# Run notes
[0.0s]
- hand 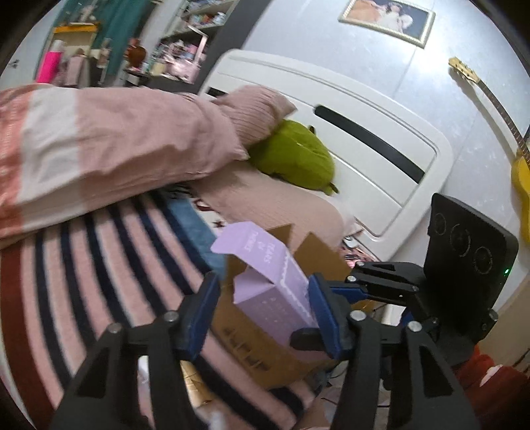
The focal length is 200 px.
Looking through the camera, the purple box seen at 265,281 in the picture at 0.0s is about 10 centimeters away.
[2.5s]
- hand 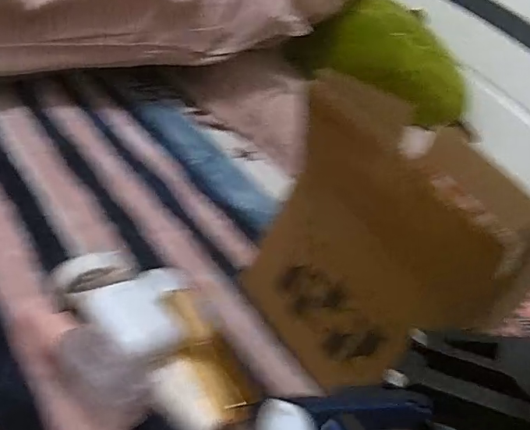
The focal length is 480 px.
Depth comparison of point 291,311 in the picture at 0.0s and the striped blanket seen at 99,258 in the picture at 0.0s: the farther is the striped blanket seen at 99,258 in the picture at 0.0s.
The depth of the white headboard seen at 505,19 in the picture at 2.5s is 80 centimeters.
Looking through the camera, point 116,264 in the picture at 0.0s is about 30 centimeters away.
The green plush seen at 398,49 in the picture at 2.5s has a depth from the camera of 75 centimeters.
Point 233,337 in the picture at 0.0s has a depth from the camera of 25 centimeters.
